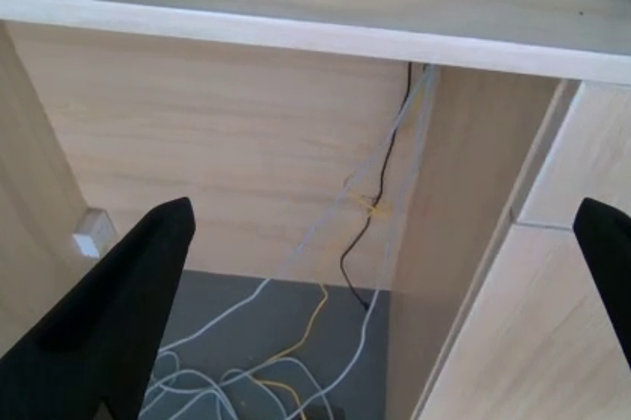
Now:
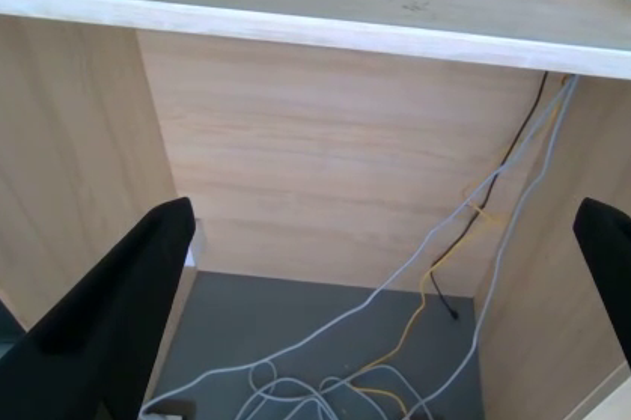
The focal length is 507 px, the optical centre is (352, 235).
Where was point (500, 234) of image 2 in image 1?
[402, 226]
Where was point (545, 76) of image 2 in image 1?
[410, 64]
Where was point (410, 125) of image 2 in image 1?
[291, 114]
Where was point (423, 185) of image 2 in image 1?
[317, 176]
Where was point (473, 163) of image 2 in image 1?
[361, 153]
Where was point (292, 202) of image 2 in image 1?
[192, 193]
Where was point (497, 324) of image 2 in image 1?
[396, 317]
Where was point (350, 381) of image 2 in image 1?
[252, 373]
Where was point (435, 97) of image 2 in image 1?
[310, 85]
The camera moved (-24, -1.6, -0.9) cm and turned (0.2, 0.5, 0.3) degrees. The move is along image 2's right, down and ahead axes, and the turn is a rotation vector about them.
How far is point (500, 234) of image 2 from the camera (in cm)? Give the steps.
Same point in image 1: (402, 226)
Lens distortion: small
With the camera's turn undone = (402, 226) rotated by (-0.2, -0.5, -0.3) degrees = (397, 228)
Disparity in x = 397 - 500 = -103 px
Pixels from centre = 397 - 352 = 45 px
Depth = (focal length · move right - pixels from centre · move ahead) / disparity = (507 · (-24) - 45 · (-0.9)) / (-103) = (-12168 - (-40.5)) / (-103) = -12127.5 / (-103) = 117.7 cm
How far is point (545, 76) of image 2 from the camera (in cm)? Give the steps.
Same point in image 1: (410, 64)
Lens distortion: small
With the camera's turn undone = (410, 64) rotated by (-0.2, -0.5, -0.3) degrees = (405, 66)
Disparity in x = 405 - 545 = -140 px
Pixels from centre = 405 - 352 = 53 px
Depth = (focal length · move right - pixels from centre · move ahead) / disparity = (507 · (-24) - 53 · (-0.9)) / (-140) = (-12168 - (-47.7)) / (-140) = -12120.3 / (-140) = 86.6 cm
